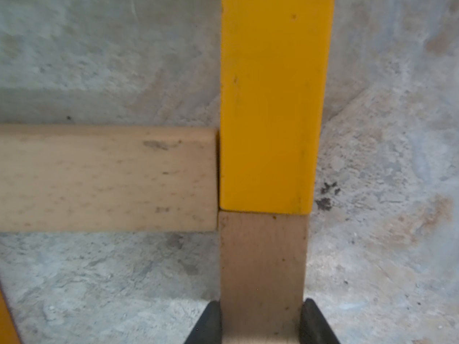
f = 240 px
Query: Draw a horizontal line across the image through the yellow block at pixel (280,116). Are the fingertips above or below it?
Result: below
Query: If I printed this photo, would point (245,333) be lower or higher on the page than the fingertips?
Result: lower
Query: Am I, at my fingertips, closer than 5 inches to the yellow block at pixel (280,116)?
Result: yep
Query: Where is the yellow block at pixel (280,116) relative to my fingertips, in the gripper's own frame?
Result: right: 0.2 inches, then up: 2.7 inches, then forward: 0.2 inches
